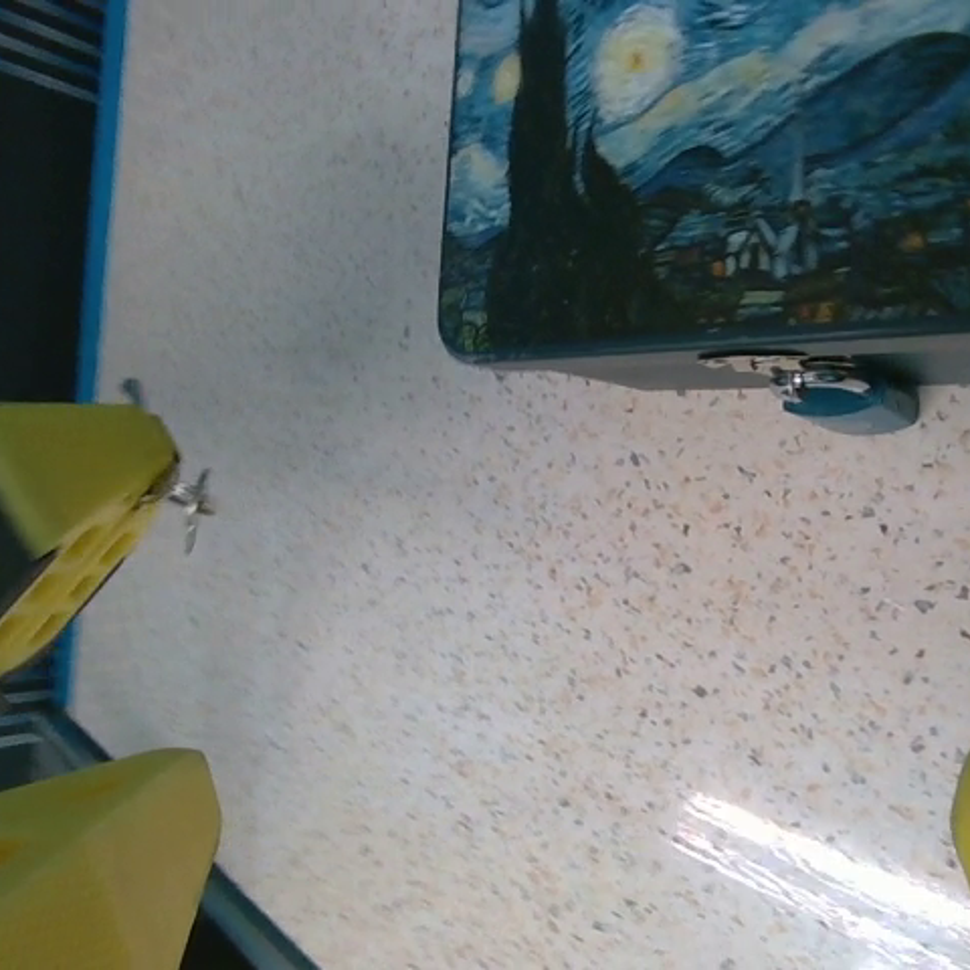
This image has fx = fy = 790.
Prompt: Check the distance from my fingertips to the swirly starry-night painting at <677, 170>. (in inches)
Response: Approximately 4.6 inches

